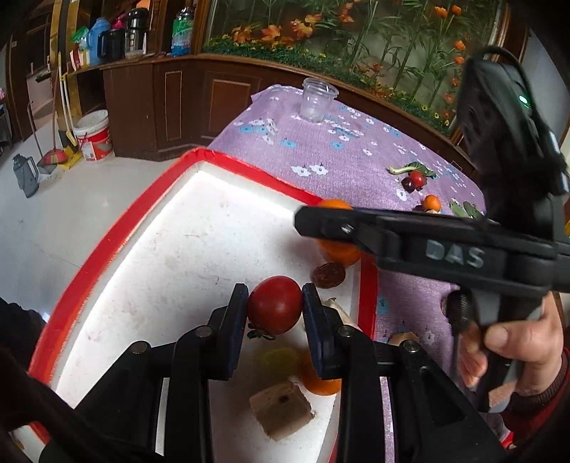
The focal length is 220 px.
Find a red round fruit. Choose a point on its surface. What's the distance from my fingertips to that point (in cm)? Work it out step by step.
Where the fingertips would meet: pixel (273, 290), depth ≈ 13.1 cm
Red round fruit: pixel (276, 301), depth ≈ 10.6 cm
Forward = object depth - fingertip depth = 10.6 - 13.1 = -2.5 cm
Right of the fingertips ≈ 0.1 cm
Down from the fingertips ≈ -0.1 cm
Total distance = sqrt(forward^2 + right^2 + down^2) = sqrt((-2.5)^2 + 0.1^2 + (-0.1)^2) = 2.5 cm
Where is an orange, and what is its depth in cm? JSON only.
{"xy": [319, 386], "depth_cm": 11.0}
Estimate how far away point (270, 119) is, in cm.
35.3
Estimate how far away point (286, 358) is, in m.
0.121
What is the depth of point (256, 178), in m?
0.213
